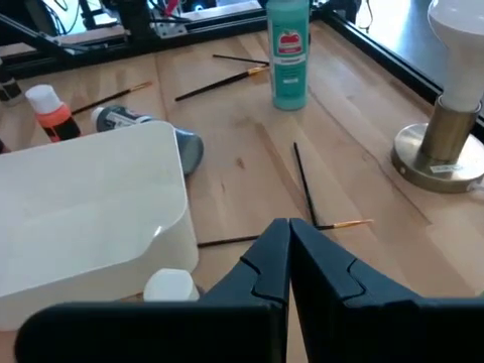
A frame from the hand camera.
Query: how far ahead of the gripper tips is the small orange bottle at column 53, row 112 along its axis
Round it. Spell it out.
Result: twenty-six centimetres
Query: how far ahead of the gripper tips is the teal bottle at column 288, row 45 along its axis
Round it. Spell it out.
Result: thirty-three centimetres
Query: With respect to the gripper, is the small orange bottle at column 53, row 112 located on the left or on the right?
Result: left
